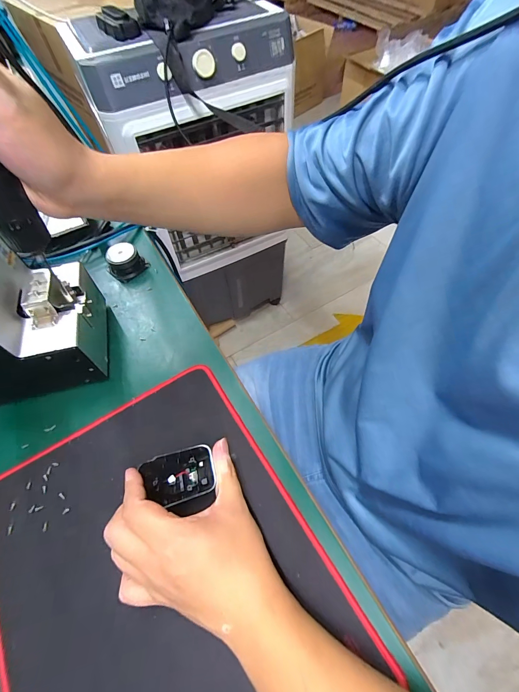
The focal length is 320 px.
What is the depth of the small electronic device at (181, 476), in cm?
30.4
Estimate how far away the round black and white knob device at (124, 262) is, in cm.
47.8
